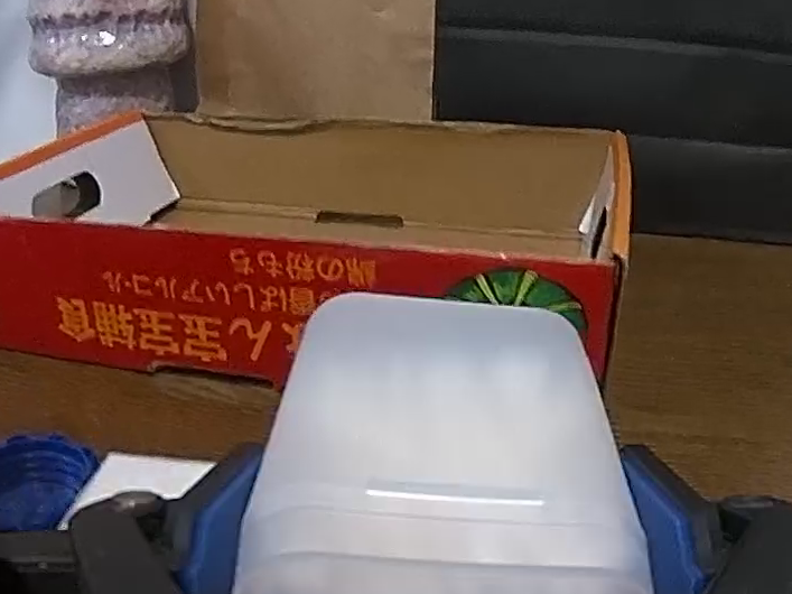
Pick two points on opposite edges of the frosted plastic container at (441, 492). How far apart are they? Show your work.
True size ≈ 5.4 cm
Edge pixels: (250, 495), (634, 501)
Apparent size = √((634 − 250)² + (501 − 495)²) = 384 px
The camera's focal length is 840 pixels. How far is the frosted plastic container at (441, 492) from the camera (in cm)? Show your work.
Depth = focal length × true size / apparent size = 840 × 5.4 / 384 = 11.8 cm
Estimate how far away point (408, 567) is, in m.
0.099
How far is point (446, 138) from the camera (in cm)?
51.1
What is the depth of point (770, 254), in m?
0.499
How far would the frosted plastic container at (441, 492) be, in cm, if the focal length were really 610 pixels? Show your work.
Depth = focal length × true size / apparent size = 610 × 5.4 / 384 = 8.6 cm
